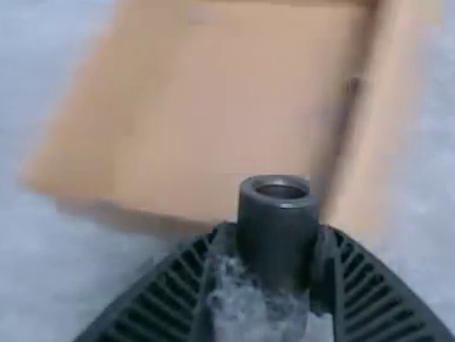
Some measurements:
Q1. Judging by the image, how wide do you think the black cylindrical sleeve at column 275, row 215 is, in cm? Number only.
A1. 1.7

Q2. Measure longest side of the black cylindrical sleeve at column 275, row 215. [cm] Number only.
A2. 2.6

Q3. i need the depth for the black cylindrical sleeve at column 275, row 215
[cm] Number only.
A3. 10.9

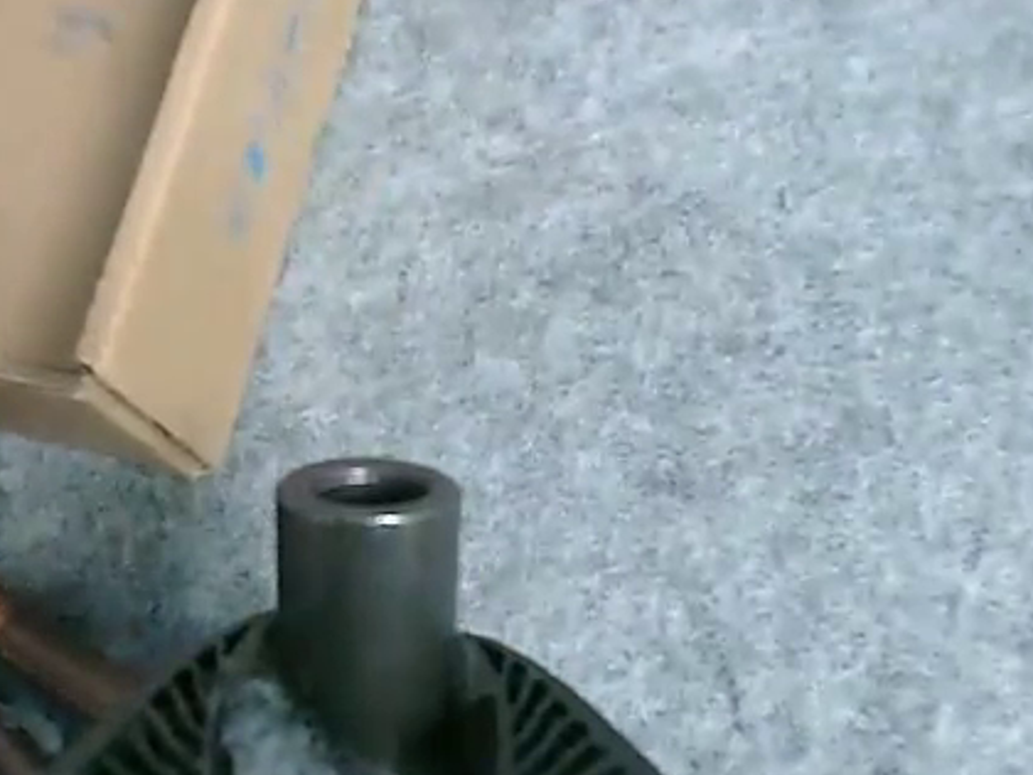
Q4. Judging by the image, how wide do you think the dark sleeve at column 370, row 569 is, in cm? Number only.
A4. 1.8

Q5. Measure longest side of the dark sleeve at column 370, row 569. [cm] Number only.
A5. 3.1

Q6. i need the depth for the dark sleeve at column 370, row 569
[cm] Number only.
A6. 10.5

